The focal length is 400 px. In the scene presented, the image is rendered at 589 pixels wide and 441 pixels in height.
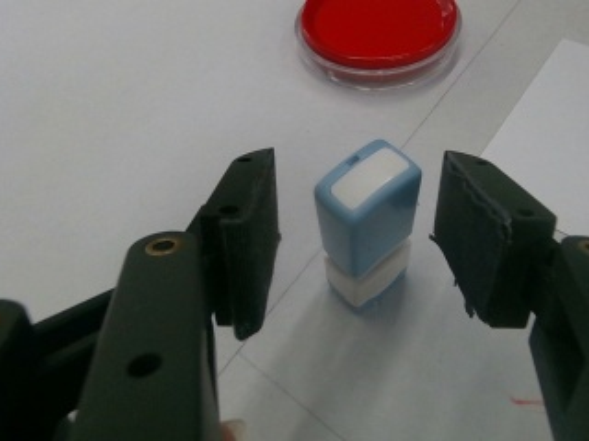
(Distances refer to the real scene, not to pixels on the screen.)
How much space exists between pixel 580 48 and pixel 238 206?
19.3 centimetres

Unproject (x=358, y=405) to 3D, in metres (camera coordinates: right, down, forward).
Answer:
(0.019, 0.055, 0.118)

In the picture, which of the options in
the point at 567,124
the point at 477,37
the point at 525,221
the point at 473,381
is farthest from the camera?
the point at 477,37

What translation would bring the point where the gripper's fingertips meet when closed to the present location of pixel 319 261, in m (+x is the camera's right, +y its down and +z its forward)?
(-0.006, 0.019, 0.037)

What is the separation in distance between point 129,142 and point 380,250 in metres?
0.134

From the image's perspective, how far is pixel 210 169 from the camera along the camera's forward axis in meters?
0.172

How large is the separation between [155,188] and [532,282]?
0.144 meters

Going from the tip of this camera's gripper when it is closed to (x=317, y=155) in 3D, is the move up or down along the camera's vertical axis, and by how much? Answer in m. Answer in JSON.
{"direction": "up", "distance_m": 0.023}

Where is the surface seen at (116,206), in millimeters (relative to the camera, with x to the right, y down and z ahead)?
(-72, -6, 169)

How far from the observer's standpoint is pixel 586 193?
140 millimetres

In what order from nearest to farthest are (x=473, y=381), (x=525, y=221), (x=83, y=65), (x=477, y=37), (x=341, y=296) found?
(x=525, y=221) → (x=473, y=381) → (x=341, y=296) → (x=477, y=37) → (x=83, y=65)

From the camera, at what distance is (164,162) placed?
0.583 feet

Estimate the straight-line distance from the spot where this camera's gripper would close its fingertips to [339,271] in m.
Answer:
0.020

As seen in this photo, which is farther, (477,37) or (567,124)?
(477,37)

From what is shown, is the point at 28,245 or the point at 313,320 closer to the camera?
the point at 313,320

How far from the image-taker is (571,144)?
0.497 feet

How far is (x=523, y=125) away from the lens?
160 mm

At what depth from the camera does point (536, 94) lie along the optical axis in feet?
0.547

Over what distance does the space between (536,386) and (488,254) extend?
62mm

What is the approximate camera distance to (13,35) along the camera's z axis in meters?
0.244

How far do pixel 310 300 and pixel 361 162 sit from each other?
6.3cm

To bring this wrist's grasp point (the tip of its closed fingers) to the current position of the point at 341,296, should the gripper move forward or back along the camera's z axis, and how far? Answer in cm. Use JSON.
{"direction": "forward", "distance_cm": 2.9}

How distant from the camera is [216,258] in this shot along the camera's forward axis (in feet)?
0.257

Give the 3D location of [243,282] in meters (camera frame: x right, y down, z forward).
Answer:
(-0.010, 0.012, 0.079)

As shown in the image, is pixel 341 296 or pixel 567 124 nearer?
pixel 341 296

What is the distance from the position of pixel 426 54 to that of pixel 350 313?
0.119 metres

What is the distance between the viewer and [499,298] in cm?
8.0
